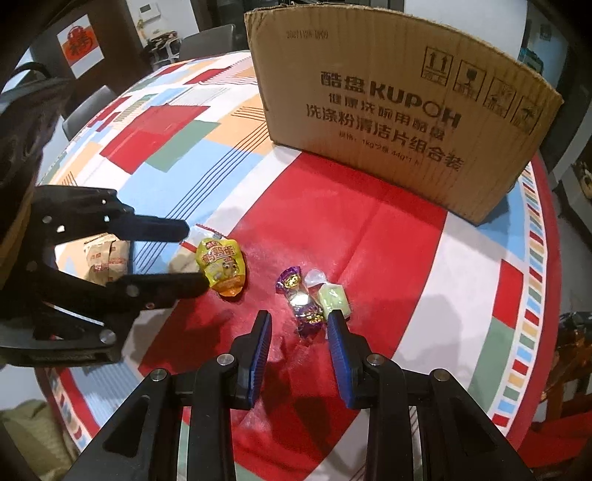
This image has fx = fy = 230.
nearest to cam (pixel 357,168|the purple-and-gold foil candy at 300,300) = The purple-and-gold foil candy at 300,300
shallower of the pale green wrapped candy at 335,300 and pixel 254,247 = The pale green wrapped candy at 335,300
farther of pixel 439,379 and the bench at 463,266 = The bench at 463,266
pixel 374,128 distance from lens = 15.1 cm
